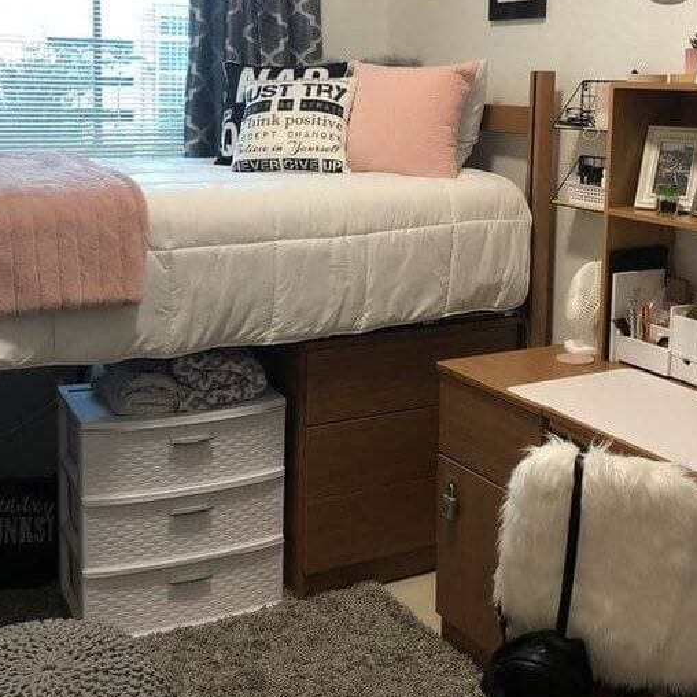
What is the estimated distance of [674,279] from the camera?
2625 mm

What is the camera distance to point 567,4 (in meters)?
2.94

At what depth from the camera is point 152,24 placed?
140 inches

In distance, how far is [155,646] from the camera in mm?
2665

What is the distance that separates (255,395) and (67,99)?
1.25 meters

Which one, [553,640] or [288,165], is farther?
[288,165]

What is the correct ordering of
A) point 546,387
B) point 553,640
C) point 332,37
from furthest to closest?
point 332,37, point 546,387, point 553,640

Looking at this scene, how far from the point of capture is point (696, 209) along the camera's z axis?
2370 mm

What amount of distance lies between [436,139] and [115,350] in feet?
3.39

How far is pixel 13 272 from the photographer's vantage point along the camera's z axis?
2316 mm

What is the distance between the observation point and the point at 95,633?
2131 millimetres

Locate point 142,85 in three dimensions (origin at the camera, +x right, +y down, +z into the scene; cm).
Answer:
(-63, -80, 357)

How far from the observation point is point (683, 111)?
101 inches

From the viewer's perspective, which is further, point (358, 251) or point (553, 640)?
point (358, 251)

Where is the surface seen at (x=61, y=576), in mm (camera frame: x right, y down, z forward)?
(-742, 590, 2985)

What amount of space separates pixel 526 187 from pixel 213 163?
923 mm

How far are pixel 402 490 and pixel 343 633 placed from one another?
43 centimetres

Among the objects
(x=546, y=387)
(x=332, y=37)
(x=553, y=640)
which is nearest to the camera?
(x=553, y=640)

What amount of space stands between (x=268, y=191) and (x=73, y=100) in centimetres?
110

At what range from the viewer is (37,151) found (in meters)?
3.30

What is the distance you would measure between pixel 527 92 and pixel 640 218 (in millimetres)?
804

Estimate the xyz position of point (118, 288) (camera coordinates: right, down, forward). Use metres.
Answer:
(-0.48, -0.12, 2.42)

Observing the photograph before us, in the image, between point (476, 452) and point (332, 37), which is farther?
point (332, 37)
